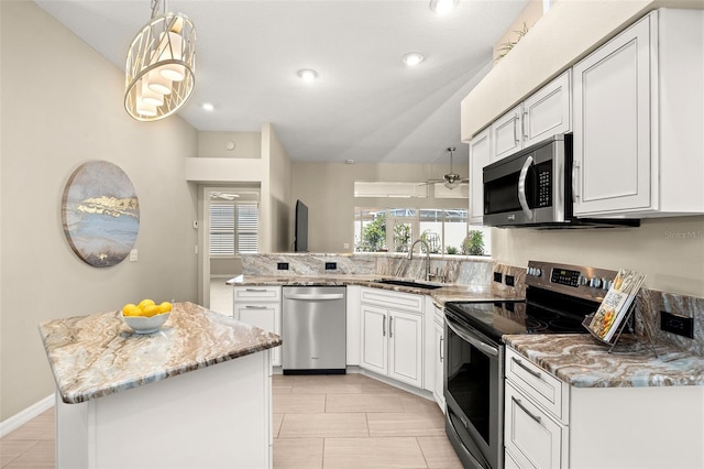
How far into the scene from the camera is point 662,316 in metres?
1.43

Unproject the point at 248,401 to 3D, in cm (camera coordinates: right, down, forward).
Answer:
(-42, 67, 143)

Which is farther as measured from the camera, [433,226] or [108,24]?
[433,226]

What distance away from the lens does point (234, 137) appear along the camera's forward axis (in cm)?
517

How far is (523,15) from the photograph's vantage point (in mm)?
2434

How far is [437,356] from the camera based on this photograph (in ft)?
8.75

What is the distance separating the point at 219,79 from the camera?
11.6 feet

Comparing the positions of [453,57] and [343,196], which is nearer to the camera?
[453,57]

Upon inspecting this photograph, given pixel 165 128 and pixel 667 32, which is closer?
pixel 667 32

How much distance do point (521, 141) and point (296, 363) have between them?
107 inches

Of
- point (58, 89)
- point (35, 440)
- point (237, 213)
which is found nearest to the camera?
point (35, 440)

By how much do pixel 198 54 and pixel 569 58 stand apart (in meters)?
2.82

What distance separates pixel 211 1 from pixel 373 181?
536 centimetres

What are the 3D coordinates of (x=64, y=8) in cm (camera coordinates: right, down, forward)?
(-203, -159, 249)

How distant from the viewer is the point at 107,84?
3217mm

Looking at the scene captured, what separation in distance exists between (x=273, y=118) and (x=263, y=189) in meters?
0.95

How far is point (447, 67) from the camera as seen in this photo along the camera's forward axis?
3246 mm

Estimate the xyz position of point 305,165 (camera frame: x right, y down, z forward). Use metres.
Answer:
(-0.98, -1.44, 7.44)

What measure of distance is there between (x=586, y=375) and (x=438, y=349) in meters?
1.52

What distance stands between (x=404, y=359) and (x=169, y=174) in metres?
3.48

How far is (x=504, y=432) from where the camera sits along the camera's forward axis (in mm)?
1554

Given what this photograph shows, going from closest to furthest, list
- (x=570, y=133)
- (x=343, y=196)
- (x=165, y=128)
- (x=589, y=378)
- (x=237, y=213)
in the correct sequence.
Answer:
(x=589, y=378) → (x=570, y=133) → (x=165, y=128) → (x=343, y=196) → (x=237, y=213)

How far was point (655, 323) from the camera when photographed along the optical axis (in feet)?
4.80
